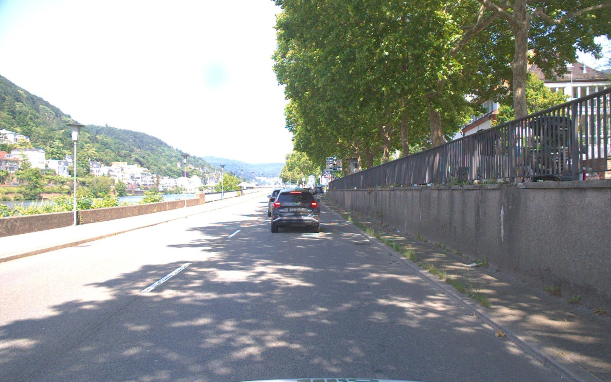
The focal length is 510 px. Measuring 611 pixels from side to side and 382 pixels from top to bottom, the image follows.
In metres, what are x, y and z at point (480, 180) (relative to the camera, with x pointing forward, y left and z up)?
(10.62, -3.52, 0.15)

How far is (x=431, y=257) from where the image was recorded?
10.7 meters

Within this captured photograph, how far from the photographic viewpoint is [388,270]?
32.8 feet

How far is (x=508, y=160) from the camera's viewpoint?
894cm

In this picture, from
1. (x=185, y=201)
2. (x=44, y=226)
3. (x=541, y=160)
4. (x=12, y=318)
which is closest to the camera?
(x=12, y=318)

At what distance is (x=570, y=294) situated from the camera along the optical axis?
258 inches

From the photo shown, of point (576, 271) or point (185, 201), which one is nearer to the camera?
point (576, 271)

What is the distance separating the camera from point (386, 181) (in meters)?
21.6

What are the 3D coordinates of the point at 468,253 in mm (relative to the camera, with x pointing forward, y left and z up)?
(10464, -3217, -1267)

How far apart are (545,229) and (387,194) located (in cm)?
1341

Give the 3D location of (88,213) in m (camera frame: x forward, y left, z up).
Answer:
(23.72, 10.25, -1.13)

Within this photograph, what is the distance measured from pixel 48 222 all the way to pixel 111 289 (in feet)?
45.3

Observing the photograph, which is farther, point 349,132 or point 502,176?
point 349,132

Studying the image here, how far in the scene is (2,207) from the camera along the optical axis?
20.3 metres

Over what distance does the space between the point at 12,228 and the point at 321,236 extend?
414 inches

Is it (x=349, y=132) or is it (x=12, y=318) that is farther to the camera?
(x=349, y=132)

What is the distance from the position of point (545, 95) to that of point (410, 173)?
132 feet

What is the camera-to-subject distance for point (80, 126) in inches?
862

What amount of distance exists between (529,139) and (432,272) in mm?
2642

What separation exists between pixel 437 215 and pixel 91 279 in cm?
809

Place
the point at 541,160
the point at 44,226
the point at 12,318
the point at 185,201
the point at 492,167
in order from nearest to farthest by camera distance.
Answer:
the point at 12,318
the point at 541,160
the point at 492,167
the point at 44,226
the point at 185,201

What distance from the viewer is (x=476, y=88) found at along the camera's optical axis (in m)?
32.0

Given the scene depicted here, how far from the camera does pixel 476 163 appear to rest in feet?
34.6
